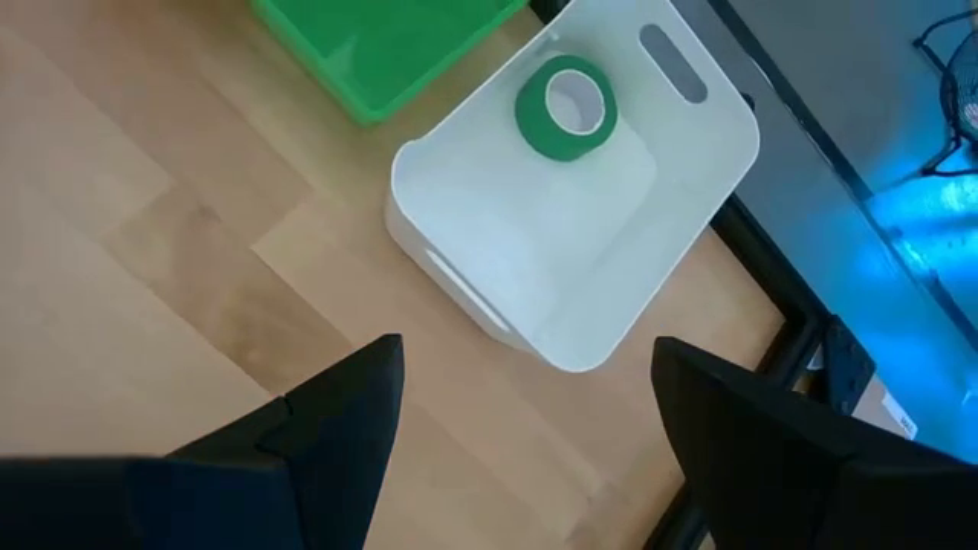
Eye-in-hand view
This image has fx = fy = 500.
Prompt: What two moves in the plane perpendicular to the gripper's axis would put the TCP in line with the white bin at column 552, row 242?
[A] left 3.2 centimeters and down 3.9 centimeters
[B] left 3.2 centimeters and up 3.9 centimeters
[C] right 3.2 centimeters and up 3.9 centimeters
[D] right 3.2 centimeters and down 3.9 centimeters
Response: [D] right 3.2 centimeters and down 3.9 centimeters

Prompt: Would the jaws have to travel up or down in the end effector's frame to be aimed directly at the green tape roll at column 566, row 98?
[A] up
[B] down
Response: [A] up

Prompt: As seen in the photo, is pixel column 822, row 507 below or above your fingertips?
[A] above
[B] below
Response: [B] below

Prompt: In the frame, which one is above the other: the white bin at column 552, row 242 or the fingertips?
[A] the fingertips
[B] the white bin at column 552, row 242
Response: [B] the white bin at column 552, row 242

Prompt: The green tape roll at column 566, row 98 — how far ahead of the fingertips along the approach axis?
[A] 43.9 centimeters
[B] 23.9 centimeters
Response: [B] 23.9 centimeters

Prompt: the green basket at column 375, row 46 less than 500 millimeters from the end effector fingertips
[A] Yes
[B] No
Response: [A] Yes

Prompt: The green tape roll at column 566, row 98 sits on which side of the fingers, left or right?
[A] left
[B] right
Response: [B] right

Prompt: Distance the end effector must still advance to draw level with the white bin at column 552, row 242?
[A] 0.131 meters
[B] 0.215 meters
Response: [B] 0.215 meters

